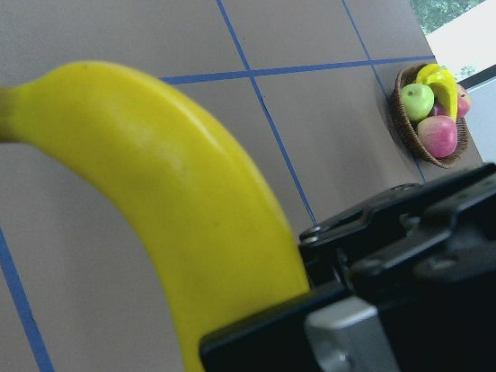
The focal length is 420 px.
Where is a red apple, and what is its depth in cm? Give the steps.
Pixel: (437, 131)
Opposite edges: (433, 116), (443, 157)
Span in pixels = √((443 - 433)² + (157 - 116)²) = 42 px
Physical span ≈ 8.5 cm
Distance from the camera = focal length × physical span / span in pixels = 420 × 8.5 / 42 = 85.0 cm
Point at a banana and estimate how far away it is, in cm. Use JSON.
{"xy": [201, 208], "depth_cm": 10.2}
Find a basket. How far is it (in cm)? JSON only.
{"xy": [407, 75], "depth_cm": 87.7}
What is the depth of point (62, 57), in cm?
42.3
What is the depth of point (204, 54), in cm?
55.8
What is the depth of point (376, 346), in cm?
8.8
